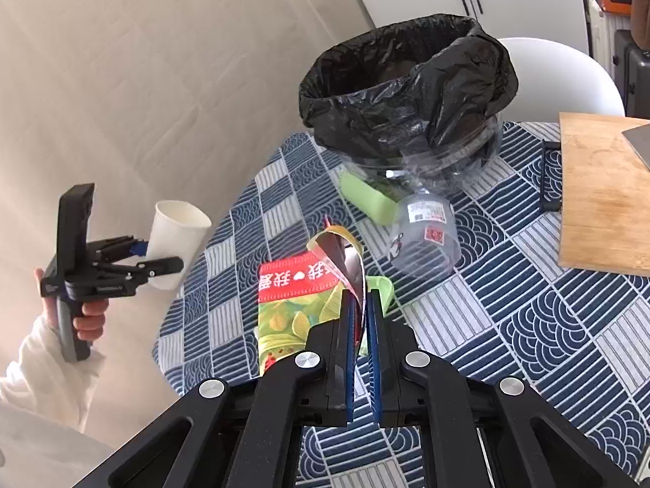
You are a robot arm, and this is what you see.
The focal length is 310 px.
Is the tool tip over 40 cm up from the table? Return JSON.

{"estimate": false}

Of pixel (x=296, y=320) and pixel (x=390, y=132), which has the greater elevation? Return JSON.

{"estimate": "pixel (x=296, y=320)"}

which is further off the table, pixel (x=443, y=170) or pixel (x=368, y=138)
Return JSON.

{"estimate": "pixel (x=368, y=138)"}

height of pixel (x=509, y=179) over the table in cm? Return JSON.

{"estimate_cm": 0.0}

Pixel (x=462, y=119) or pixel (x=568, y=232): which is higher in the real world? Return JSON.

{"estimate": "pixel (x=462, y=119)"}

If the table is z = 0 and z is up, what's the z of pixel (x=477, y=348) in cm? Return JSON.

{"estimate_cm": 0.0}

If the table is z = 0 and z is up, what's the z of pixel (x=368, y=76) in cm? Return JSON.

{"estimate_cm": 12.0}

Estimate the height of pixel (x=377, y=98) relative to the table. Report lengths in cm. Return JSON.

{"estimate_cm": 18.2}

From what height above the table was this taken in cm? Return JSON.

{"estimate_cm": 30.7}

